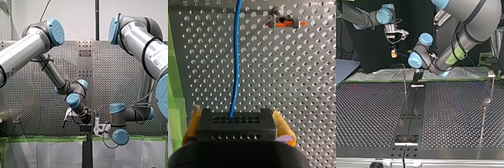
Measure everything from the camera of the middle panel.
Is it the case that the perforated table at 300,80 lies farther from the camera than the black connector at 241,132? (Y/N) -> Y.
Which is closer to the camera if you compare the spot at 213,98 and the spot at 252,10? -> The spot at 252,10.
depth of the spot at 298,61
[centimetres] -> 39.6 cm.
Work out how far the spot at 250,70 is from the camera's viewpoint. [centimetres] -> 40.6 cm.
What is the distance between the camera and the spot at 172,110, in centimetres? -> 44.9 cm.
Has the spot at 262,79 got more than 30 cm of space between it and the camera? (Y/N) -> Y.
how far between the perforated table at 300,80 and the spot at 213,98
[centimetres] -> 17.7 cm.
